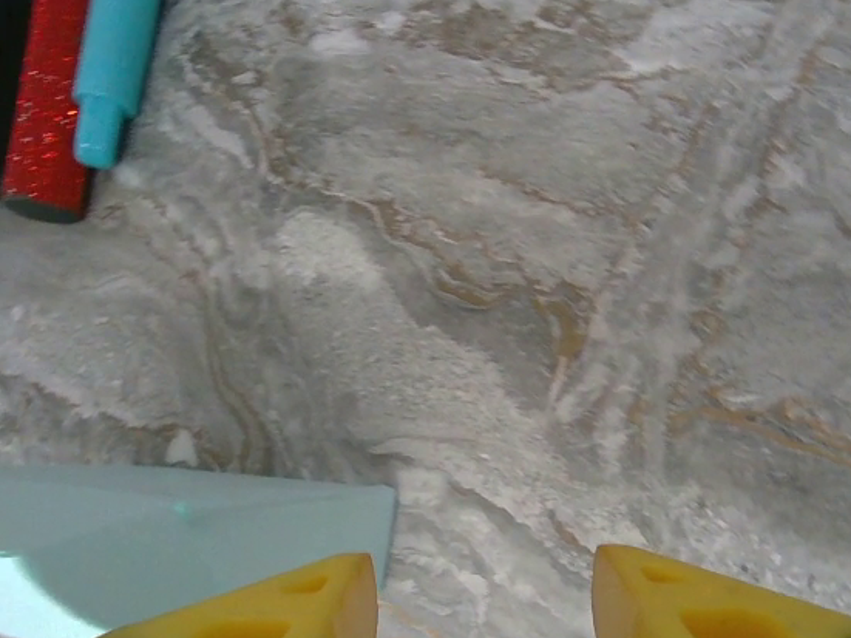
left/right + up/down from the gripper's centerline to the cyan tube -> Slide 21.1 centimeters left and 8.2 centimeters up.
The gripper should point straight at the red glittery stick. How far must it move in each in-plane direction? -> 24.9 centimeters left and 5.4 centimeters up, roughly.
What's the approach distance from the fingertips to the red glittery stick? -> Approximately 31.0 centimeters.
